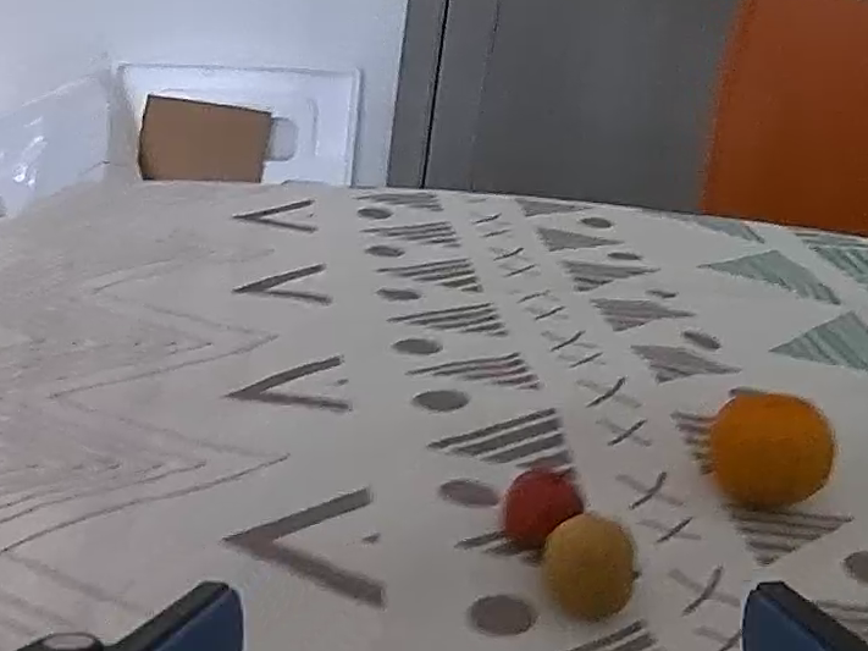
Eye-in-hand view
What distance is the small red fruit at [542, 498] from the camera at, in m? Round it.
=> About 0.26m
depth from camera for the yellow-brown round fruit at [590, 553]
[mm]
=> About 236mm
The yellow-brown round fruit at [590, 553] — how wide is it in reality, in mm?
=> About 25mm
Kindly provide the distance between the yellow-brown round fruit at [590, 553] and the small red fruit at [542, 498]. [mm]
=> About 28mm
